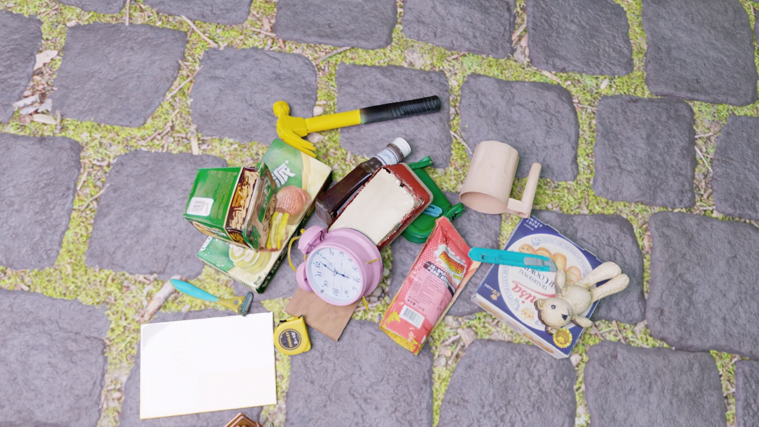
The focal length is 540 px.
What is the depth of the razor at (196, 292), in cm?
87.5
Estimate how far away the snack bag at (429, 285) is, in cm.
88.5
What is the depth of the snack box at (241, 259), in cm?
90.3
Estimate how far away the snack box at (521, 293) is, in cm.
92.5
